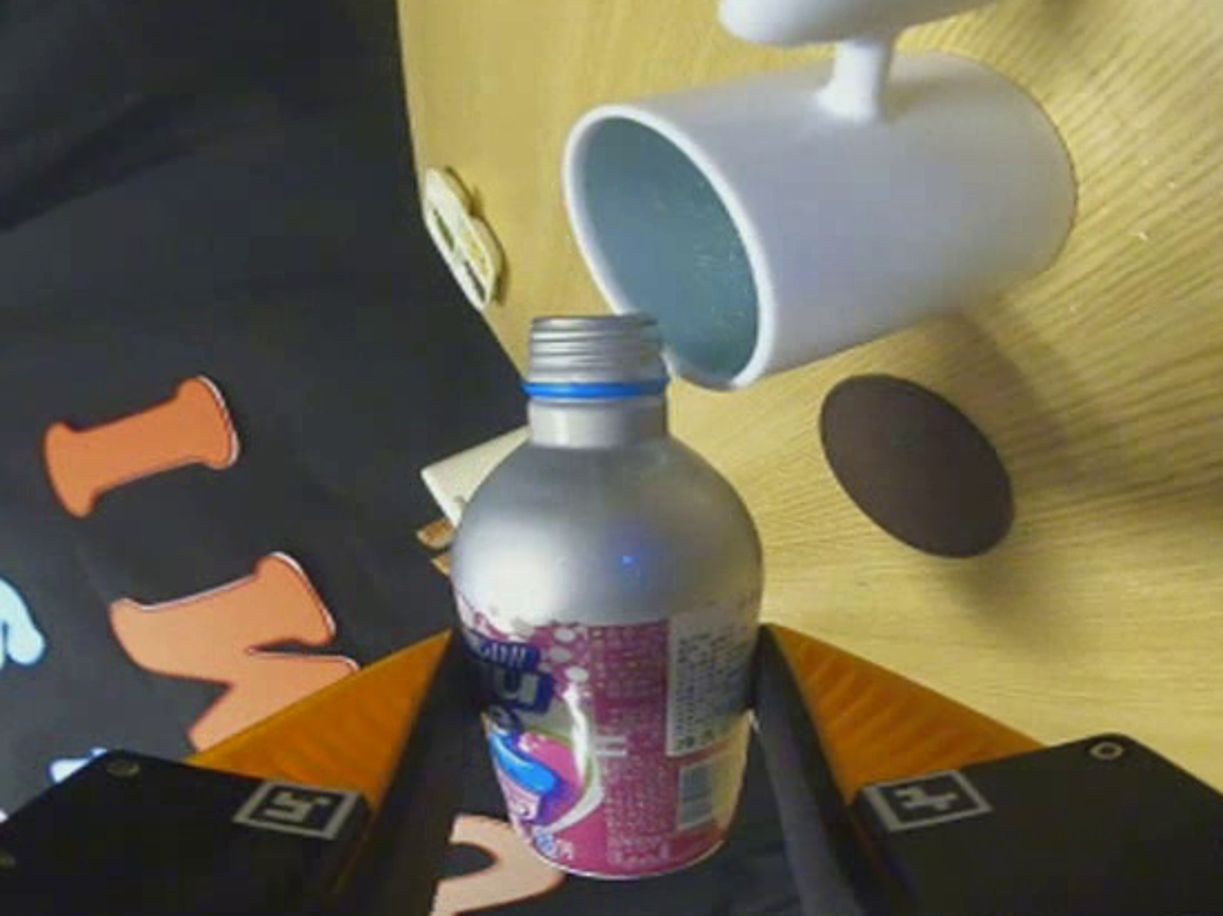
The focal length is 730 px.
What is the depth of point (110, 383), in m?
0.693
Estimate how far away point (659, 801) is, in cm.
12.2
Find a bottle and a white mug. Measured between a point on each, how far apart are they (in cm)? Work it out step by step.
Bottle: pixel (603, 541), depth ≈ 11.5 cm
White mug: pixel (810, 201), depth ≈ 9.5 cm
Gap in the image plane ≈ 6.5 cm
Depth gap = 11.5 − 9.5 = 2.0 cm
Straight-line distance = √(gap in the image plane² + depth gap²) = √(6.5² + 2.0²) = 6.8 cm
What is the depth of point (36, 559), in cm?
65.0
